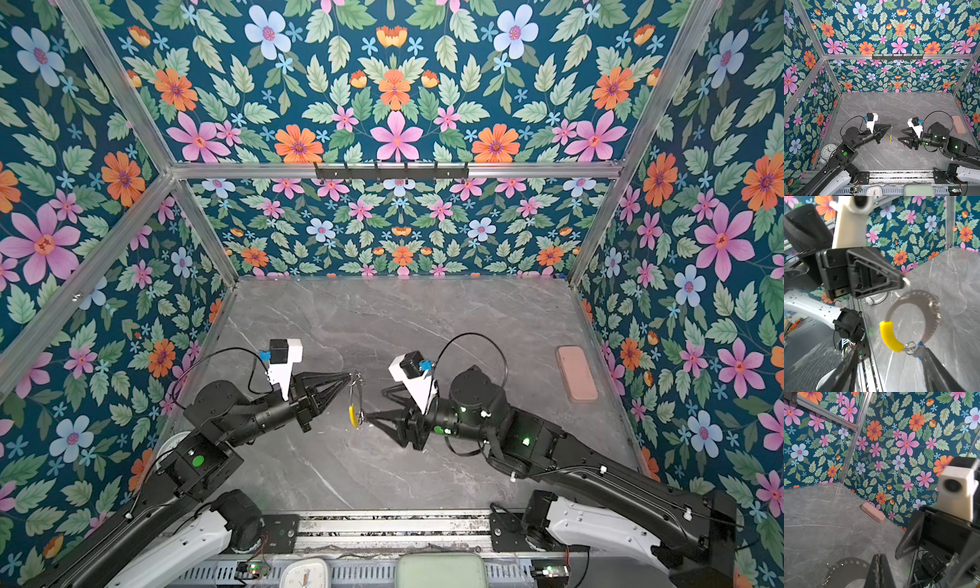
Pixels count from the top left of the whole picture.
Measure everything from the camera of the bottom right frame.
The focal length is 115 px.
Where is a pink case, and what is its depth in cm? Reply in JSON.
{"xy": [872, 512], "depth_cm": 71.8}
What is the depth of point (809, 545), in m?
0.416
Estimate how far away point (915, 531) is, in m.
0.175
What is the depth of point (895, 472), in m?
0.780
